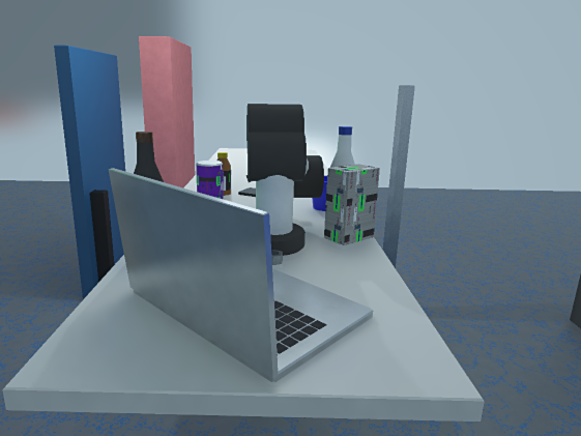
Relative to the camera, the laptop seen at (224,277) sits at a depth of 0.47 m.
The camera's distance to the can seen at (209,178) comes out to 1.16 m.
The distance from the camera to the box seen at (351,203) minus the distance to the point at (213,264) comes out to 0.40 m.
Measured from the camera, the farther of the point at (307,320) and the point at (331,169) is the point at (331,169).
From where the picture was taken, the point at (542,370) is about 2.05 m away.
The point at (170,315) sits 0.59 m from the camera.
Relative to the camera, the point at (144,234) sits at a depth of 0.57 m.
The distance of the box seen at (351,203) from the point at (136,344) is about 0.51 m.
